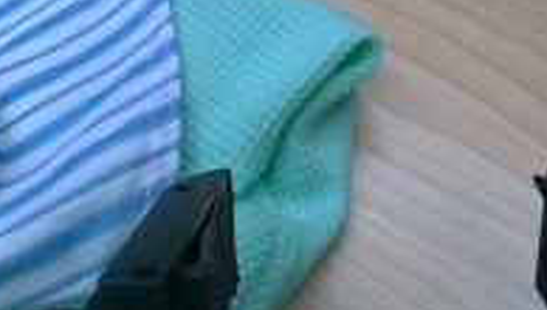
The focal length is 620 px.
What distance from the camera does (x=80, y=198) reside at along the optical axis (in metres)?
0.138

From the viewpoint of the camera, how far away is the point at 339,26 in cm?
15.6

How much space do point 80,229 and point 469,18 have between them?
0.415 ft

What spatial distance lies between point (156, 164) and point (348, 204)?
0.156 ft

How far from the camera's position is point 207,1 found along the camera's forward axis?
0.166 metres

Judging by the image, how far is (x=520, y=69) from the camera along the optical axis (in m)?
0.173

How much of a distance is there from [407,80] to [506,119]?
0.098 feet

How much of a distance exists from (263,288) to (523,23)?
11.6 cm

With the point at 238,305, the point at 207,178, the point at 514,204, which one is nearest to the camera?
the point at 207,178

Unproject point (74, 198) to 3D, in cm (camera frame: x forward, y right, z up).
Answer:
(13.7, -4.2, -1.0)

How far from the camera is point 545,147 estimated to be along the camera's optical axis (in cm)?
15.9

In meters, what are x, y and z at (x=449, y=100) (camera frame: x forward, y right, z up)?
(0.169, 0.050, 0.015)

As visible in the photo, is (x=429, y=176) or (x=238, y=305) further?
(x=429, y=176)

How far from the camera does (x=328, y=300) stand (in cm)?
14.2

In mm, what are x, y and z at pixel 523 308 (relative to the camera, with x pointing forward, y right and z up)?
(137, 58, -36)

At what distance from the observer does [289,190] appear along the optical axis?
152 millimetres

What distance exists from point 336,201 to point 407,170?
0.073 ft

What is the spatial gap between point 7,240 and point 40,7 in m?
0.067

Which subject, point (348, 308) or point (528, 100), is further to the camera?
point (528, 100)

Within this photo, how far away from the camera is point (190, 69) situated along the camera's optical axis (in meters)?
0.158

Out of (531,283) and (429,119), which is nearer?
(531,283)

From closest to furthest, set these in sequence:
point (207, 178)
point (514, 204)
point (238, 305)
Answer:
point (207, 178)
point (238, 305)
point (514, 204)

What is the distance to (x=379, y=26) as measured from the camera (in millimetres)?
185
